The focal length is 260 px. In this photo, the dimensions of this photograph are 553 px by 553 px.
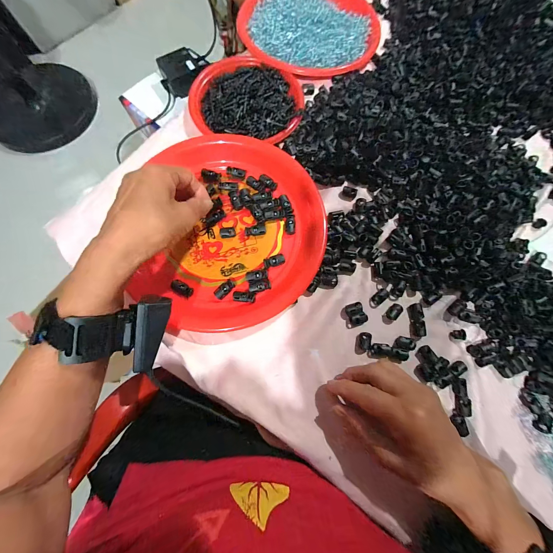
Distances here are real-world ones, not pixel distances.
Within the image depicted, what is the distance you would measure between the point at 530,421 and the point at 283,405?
27.2 cm

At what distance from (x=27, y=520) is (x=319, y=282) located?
312 mm

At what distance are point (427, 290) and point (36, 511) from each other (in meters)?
0.415

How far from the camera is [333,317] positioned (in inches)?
12.35

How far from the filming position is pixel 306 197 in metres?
0.338

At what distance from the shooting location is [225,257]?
1.076 feet

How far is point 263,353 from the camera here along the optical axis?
0.298 meters

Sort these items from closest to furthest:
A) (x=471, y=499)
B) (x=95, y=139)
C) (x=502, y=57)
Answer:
(x=471, y=499), (x=502, y=57), (x=95, y=139)

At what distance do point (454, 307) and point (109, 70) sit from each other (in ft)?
5.134

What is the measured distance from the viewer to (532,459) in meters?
0.274

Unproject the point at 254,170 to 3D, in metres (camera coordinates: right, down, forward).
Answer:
(-0.031, -0.147, 0.355)

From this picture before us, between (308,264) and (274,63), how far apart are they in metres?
0.315

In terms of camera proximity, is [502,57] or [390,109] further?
[502,57]

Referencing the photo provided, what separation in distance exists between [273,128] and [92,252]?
290 mm

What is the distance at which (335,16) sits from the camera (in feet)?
1.317

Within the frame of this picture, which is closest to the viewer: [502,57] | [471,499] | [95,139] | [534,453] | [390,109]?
[471,499]

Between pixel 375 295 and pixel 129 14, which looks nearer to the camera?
pixel 375 295

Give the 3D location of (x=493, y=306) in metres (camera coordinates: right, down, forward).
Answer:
(0.259, 0.036, 0.304)

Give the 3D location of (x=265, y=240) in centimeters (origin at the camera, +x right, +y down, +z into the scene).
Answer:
(-1.5, -4.8, 33.7)

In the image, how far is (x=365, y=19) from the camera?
0.415 meters

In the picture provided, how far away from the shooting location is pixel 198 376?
0.284 metres

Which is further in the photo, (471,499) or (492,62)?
(492,62)

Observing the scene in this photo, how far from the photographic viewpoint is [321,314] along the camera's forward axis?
0.314m
